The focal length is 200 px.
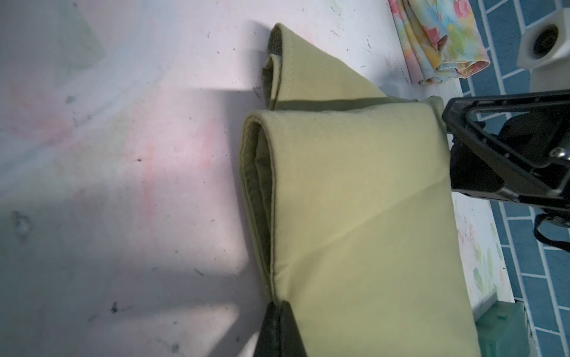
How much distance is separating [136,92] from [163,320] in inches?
3.43

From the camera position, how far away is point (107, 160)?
75 mm

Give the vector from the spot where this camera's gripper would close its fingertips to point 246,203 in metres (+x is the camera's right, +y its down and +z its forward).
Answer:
(-0.015, -0.046, 0.007)

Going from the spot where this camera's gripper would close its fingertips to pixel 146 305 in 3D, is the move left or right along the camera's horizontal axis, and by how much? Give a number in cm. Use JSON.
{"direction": "left", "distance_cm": 5.0}

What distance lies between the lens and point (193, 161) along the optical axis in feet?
0.302

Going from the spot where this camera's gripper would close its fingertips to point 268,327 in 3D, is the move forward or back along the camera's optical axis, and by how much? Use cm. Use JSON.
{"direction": "back", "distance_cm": 1.8}

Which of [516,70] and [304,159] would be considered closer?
[304,159]

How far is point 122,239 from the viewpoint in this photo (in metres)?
0.075

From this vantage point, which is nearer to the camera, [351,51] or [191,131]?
[191,131]

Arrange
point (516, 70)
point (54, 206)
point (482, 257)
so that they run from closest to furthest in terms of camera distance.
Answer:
point (54, 206)
point (482, 257)
point (516, 70)

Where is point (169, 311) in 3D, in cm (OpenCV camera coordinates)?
(-4.3, 4.4, 8.0)

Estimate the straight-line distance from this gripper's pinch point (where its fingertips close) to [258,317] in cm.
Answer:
1.3

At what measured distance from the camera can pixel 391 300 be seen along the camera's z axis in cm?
12.7

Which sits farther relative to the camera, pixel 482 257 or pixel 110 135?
pixel 482 257

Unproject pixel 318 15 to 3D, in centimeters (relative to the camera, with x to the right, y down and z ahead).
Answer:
(3.3, -13.3, 16.1)

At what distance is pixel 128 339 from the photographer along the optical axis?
0.072 meters

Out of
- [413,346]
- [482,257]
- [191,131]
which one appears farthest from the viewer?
[482,257]

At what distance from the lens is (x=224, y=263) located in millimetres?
94

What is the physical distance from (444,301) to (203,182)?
21.3cm

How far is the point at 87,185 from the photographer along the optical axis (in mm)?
71

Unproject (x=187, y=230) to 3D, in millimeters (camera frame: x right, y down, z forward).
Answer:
(-39, 15, 87)

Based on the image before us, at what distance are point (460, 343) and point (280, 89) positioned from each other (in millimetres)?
256

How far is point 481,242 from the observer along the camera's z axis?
362 mm

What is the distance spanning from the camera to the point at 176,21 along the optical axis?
95 millimetres

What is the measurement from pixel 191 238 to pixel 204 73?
0.076m

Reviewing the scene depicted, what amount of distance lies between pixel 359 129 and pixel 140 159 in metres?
0.105

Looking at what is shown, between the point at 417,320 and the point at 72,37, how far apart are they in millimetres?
234
